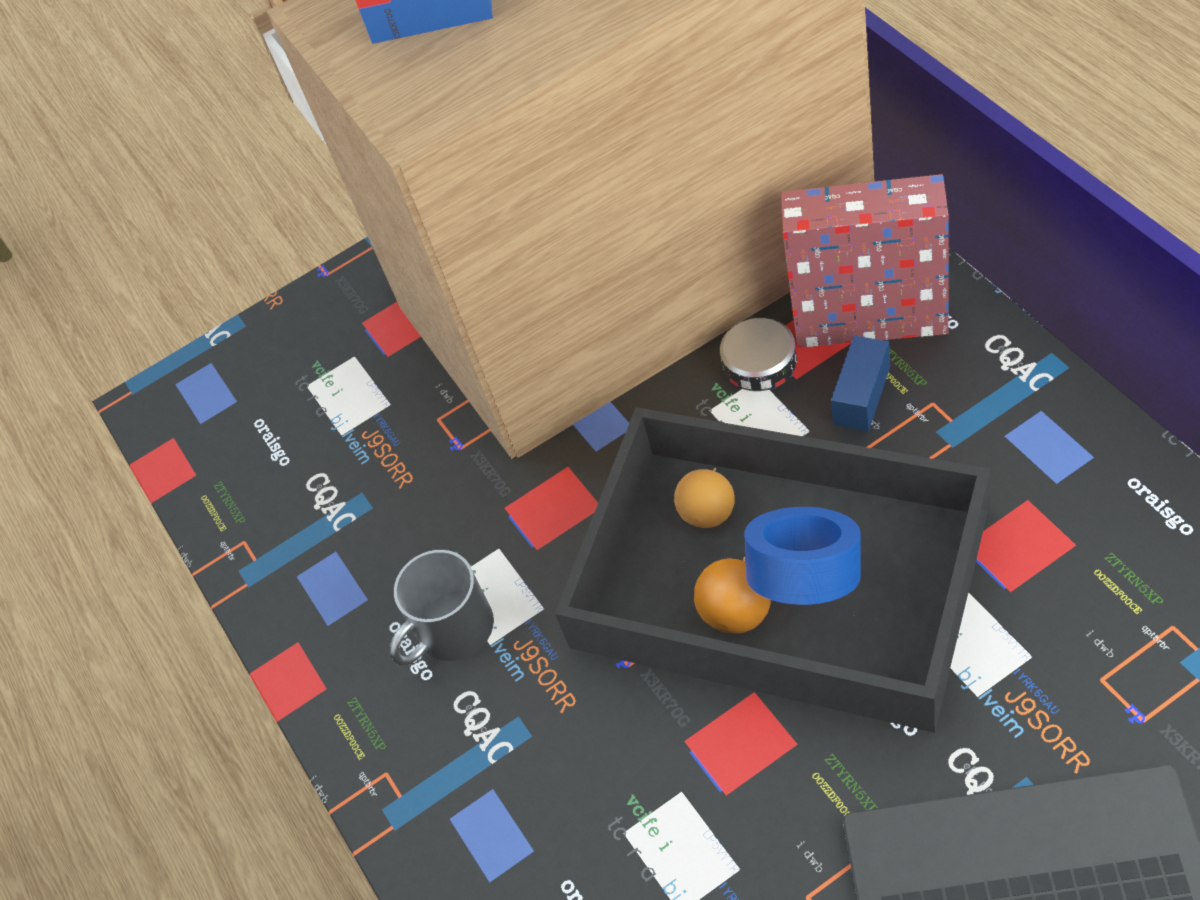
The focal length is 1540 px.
How far is pixel (813, 140) from where the picture was taken?
Answer: 165cm
Judge whether the can located at (758, 354) lies more than 300cm away from the camera. Write 1 for yes and 0 for no.
Answer: 0
How far is pixel (818, 156) located from the can located at (758, 354)?
Answer: 23cm
Give the depth of the block located at (860, 383) relative to the camera.
Answer: 166cm
Distance, the mug located at (437, 597) to the block located at (860, 383)?
Answer: 51cm
how far away is pixel (731, 189) from pixel (837, 566)
Answer: 44cm
